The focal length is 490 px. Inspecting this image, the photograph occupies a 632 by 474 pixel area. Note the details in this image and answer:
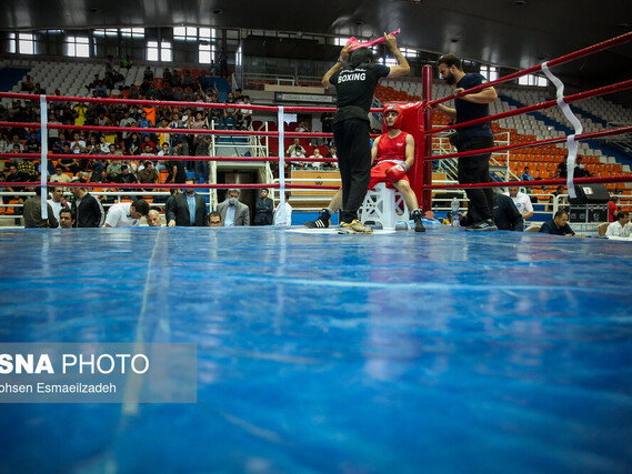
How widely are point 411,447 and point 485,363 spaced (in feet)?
0.69

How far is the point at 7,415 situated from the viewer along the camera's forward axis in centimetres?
41

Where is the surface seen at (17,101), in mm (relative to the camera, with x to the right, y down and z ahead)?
(-7079, -3209, 11418)

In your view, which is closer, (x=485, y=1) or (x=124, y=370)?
(x=124, y=370)

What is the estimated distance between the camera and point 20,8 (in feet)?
37.8

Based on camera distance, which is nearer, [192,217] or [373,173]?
[373,173]

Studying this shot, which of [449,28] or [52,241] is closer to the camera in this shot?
[52,241]

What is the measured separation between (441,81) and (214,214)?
1671 centimetres

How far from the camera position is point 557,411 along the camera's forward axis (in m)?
0.44

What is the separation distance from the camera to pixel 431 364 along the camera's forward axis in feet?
1.78

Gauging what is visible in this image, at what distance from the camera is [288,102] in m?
14.3

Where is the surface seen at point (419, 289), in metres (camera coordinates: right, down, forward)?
(0.21, 0.11, 1.00)

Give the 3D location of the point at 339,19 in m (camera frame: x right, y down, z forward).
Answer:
(0.61, -5.74, 12.91)

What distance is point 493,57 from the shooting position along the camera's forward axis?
48.8 feet

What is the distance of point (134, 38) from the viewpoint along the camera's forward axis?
17178 millimetres

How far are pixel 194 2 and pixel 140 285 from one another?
1237 cm

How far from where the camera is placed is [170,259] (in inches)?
57.7

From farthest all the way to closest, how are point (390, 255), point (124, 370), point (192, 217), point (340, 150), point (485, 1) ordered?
point (485, 1), point (192, 217), point (340, 150), point (390, 255), point (124, 370)

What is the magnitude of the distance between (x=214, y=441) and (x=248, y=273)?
833 mm

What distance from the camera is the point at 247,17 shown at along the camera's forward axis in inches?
501

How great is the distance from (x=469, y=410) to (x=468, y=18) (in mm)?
13410

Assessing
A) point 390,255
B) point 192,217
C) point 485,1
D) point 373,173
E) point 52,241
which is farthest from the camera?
point 485,1

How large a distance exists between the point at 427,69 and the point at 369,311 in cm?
344
